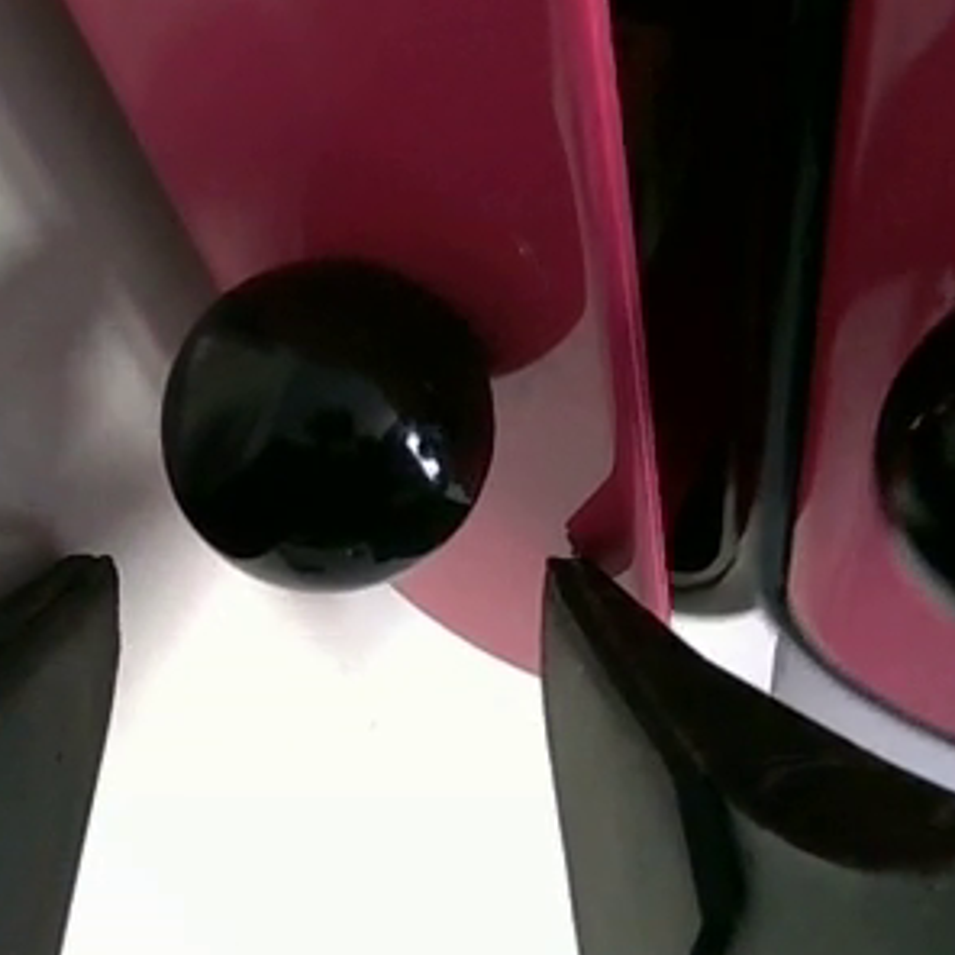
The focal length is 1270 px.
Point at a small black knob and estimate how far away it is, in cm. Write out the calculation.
Location: (330, 395)
Edge pixels: (162, 425), (492, 425)
Apparent span = 492 − 162 = 330 px
Actual span ≈ 2.9 cm
Distance from the camera = focal length × actual span / apparent span = 1270 × 2.9 / 330 = 11.2 cm
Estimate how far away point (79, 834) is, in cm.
13.6
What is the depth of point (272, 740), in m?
0.213
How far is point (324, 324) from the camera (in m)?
0.106
